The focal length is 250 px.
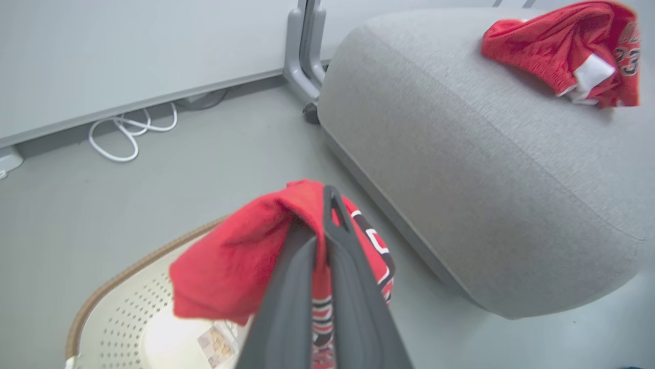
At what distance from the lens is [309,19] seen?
68.9 cm

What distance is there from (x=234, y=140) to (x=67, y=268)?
415 mm

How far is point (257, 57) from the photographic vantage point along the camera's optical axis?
0.674 m

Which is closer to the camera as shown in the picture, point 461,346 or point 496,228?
point 496,228

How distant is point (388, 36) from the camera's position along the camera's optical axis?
0.416m

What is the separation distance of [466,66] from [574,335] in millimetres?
638

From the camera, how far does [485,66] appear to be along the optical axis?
1.194ft

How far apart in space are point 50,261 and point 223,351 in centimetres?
35.3

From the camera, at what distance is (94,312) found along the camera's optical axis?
0.915 ft

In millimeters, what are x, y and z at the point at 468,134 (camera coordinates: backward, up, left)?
(-332, 57, -189)

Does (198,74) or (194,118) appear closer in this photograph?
(198,74)

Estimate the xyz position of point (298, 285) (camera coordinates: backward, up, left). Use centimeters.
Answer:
(-6.0, -2.6, 0.7)

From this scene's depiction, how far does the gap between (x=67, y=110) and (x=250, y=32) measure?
16.88 inches

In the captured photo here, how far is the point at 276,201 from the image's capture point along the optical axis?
3.02 inches

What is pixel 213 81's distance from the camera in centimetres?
64.7

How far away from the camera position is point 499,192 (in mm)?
316

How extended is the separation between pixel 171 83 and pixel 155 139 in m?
0.142

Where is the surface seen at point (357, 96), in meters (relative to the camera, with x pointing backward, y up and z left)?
(-0.455, 0.146, -0.056)

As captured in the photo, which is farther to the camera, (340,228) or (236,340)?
(236,340)

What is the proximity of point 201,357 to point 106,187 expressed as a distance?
401 millimetres

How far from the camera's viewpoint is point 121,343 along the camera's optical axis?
32.0 cm

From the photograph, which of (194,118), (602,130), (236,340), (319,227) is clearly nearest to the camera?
(319,227)

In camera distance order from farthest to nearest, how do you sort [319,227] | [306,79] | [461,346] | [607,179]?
[306,79]
[461,346]
[607,179]
[319,227]
